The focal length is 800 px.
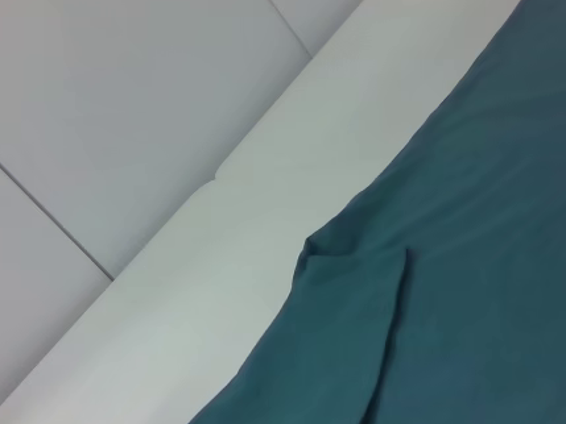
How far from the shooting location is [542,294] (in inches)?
16.09

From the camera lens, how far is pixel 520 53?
0.636m

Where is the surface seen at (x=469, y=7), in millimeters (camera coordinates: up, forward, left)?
(196, 795, -178)

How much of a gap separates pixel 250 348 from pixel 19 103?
0.423 meters

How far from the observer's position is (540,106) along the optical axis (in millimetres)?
556

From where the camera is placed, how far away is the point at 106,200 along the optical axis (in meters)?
0.886

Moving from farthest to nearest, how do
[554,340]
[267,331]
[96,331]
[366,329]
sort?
[96,331] > [267,331] > [366,329] > [554,340]

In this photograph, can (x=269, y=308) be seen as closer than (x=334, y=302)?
No

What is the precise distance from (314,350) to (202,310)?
194mm

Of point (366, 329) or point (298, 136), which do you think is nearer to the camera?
point (366, 329)

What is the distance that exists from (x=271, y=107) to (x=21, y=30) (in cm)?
30.0

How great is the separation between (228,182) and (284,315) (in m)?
0.356

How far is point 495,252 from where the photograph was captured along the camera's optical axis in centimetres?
46.0

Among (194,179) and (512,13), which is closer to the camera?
(512,13)

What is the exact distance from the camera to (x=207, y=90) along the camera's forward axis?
953mm

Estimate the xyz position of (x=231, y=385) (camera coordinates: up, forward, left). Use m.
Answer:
(-0.112, 0.510, 0.033)

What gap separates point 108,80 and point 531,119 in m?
0.496

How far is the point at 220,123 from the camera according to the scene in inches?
37.97

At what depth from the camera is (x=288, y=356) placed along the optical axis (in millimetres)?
503

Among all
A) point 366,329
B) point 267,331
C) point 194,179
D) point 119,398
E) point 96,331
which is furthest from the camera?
point 194,179

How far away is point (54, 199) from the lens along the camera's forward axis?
0.855m

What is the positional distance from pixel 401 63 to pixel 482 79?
0.164 meters

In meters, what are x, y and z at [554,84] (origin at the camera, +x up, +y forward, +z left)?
(0.086, 0.566, -0.185)
